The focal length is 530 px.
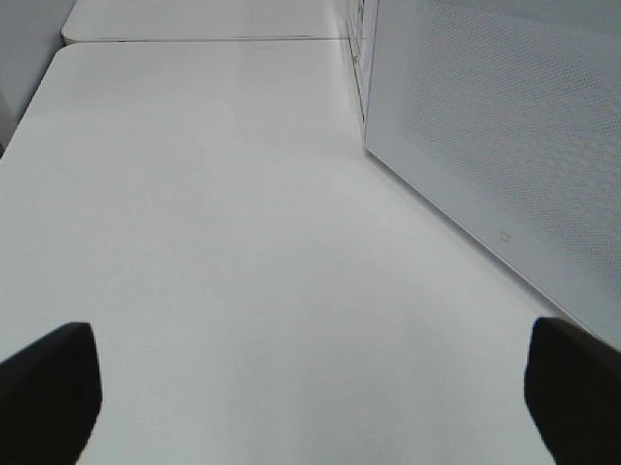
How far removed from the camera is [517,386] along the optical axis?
369 mm

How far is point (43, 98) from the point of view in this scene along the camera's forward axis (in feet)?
1.946

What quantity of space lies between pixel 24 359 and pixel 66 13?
0.729 metres

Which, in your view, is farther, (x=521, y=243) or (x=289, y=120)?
(x=289, y=120)

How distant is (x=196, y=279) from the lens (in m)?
0.428

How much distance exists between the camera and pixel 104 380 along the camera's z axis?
371 millimetres

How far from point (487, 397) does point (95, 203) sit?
36.4cm

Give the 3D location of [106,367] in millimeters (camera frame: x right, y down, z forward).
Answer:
(-142, 94, 378)

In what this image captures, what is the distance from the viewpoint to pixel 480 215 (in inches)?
17.11

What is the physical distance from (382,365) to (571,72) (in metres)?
0.223

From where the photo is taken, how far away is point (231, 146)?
21.19 inches

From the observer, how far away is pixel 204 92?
0.600 m

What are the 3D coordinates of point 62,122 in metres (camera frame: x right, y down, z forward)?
(-0.261, -0.116, 0.565)

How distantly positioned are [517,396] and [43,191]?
0.434 metres

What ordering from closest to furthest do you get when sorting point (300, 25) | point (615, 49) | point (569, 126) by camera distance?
point (615, 49) → point (569, 126) → point (300, 25)

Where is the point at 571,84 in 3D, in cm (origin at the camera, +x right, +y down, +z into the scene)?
(15.3, -8.7, 31.1)

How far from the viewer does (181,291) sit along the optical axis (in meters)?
0.420

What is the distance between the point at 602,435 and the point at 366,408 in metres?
0.275

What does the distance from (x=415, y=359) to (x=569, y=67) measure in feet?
0.702

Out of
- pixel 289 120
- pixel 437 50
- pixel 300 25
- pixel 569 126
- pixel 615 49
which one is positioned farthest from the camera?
pixel 300 25

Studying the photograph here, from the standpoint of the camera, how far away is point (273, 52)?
65.3 centimetres

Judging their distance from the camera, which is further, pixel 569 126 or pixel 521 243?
pixel 521 243

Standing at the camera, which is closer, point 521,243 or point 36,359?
point 36,359
